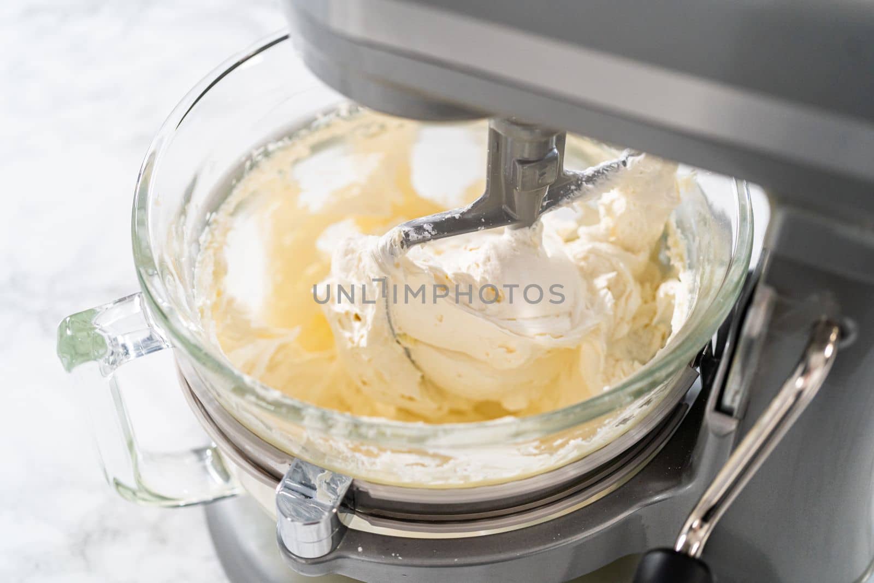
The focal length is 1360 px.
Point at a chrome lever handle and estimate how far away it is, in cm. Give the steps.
Pixel: (761, 438)
Edges: (681, 552), (838, 326)
Span in the image = √((838 − 681)² + (552 − 326)²) = 275 px
Physical span ≈ 9.5 cm
Distance = focal length × physical span ÷ span in the image = 1360 × 9.5 ÷ 275 = 47.0 cm
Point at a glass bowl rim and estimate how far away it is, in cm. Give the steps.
Pixel: (389, 425)
Edges: (135, 264), (673, 373)
Span in the image = √((673 − 135)² + (373 − 264)²) = 549 px
Physical span ≈ 20.9 cm
Distance = focal length × physical span ÷ span in the image = 1360 × 20.9 ÷ 549 = 51.8 cm
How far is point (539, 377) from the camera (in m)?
0.640
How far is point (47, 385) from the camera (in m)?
0.745
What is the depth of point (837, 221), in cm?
41.6
